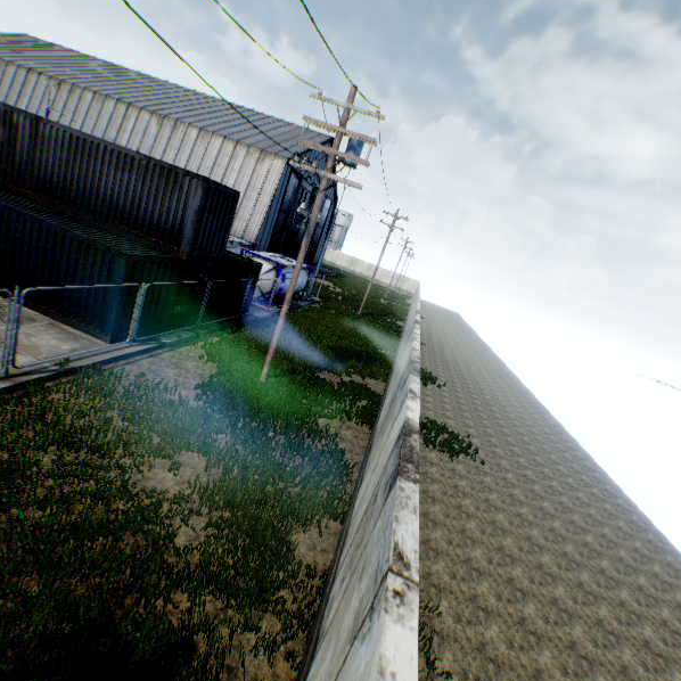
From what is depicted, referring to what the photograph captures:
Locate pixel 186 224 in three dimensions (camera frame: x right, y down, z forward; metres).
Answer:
(-5.58, -4.19, 13.29)

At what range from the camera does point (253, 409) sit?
10.9 m

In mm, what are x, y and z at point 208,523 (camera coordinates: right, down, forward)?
(-2422, 3378, 6744)

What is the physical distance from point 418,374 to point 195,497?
202 inches

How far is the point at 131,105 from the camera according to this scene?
39.4m

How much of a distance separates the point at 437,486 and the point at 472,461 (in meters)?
3.06

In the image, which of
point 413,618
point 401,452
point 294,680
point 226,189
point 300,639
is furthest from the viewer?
point 226,189

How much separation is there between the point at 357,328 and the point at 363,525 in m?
23.5

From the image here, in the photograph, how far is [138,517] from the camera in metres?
6.31

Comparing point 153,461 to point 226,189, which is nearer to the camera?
point 153,461

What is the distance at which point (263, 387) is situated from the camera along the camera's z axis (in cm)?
1266

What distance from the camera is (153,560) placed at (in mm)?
5522

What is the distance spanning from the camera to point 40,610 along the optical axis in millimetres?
4633

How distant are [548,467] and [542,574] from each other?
758 cm

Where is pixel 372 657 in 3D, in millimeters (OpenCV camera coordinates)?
(176, 1697, 1942)

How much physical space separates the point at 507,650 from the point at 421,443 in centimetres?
700

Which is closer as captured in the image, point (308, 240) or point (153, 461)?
point (153, 461)

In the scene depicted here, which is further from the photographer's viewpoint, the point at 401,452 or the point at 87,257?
the point at 87,257

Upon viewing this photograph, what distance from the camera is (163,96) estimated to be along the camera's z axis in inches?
1739

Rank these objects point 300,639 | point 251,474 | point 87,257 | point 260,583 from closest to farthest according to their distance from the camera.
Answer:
1. point 300,639
2. point 260,583
3. point 251,474
4. point 87,257

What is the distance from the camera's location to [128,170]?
1339cm

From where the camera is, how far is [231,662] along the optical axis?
4934mm

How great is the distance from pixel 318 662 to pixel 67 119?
5451 centimetres
